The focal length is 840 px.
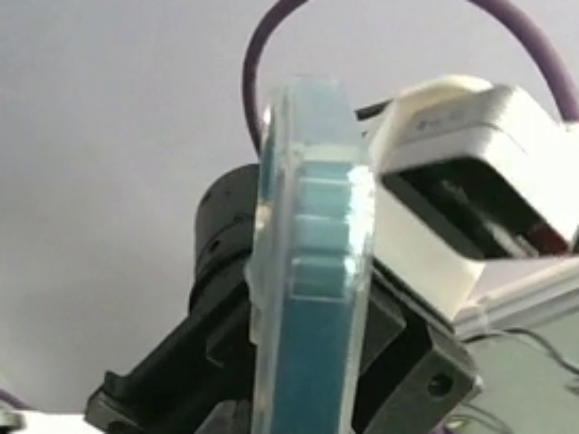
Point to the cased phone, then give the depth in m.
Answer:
(305, 275), 0.086 m

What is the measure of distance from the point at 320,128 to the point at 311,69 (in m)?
0.584

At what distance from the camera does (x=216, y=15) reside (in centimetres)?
64.4

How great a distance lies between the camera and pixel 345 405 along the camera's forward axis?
0.293 feet

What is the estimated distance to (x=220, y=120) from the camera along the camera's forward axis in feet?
2.266

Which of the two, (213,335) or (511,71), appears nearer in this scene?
(213,335)

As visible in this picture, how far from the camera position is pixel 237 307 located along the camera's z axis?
0.238 metres

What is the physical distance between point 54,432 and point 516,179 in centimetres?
38.0

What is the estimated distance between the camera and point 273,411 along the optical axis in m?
0.089

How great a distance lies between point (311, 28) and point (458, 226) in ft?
1.472

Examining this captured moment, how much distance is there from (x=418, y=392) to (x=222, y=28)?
47.3 cm

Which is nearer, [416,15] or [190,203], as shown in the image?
[416,15]

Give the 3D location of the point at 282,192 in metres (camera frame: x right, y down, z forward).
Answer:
(-0.001, -0.002, 0.089)

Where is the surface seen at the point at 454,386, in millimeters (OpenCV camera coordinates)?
(45, 46, 225)

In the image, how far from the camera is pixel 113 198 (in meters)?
0.719

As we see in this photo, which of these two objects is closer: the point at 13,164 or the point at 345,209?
the point at 345,209

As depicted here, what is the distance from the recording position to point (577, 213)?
20.8 centimetres

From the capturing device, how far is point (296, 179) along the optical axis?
0.088 m
